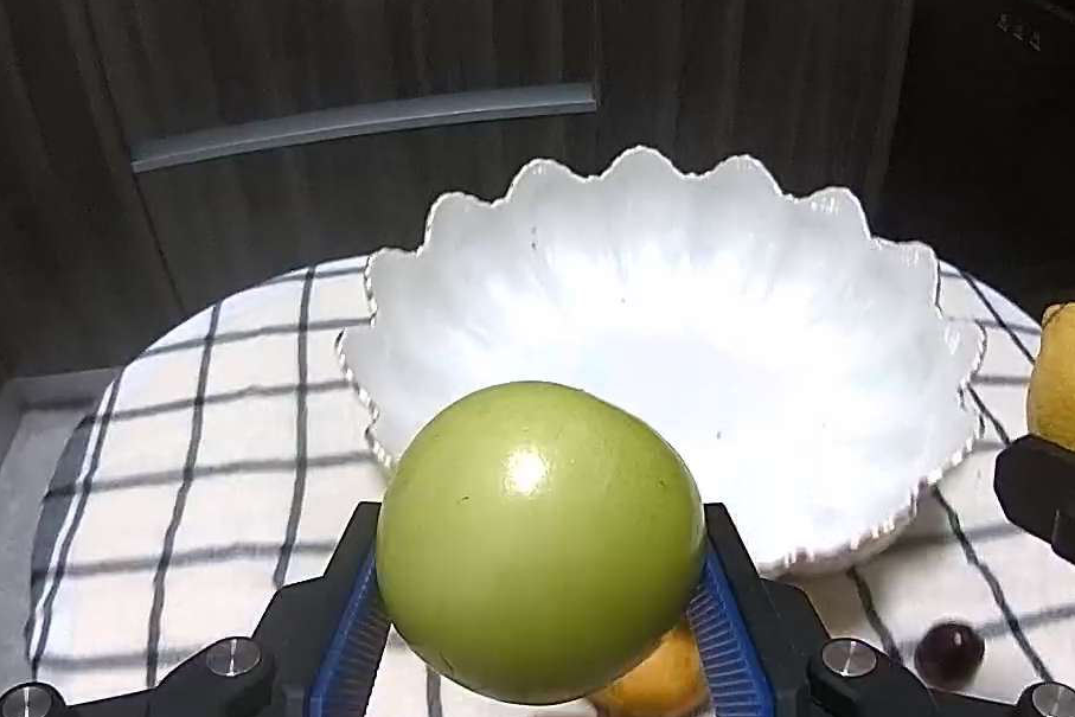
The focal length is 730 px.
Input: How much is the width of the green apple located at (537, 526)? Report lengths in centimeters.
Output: 4.4
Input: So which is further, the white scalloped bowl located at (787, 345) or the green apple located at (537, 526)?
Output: white scalloped bowl
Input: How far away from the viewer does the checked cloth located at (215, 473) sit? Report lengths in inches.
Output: 13.3
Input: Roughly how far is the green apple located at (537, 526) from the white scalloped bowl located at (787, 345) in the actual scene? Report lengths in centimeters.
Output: 32.7
